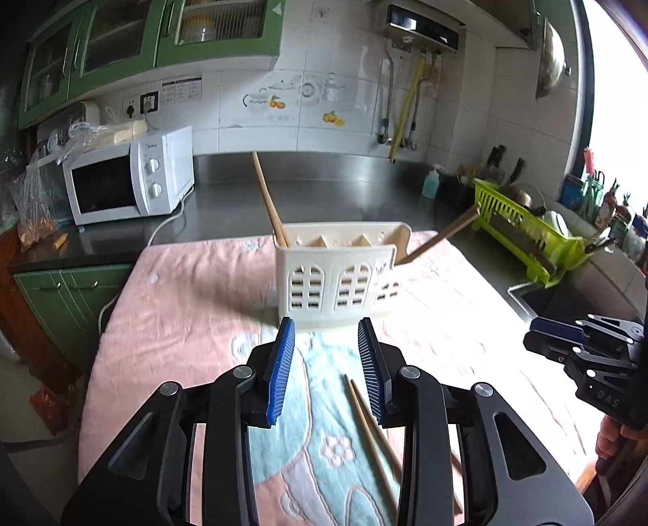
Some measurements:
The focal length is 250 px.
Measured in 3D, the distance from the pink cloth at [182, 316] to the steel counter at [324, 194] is 68.3 centimetres.
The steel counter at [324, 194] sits 89.7 centimetres from the camera.
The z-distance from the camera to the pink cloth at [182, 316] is 34.2 centimetres.
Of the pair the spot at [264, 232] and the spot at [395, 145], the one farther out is the spot at [395, 145].
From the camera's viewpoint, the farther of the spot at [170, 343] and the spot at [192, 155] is the spot at [192, 155].
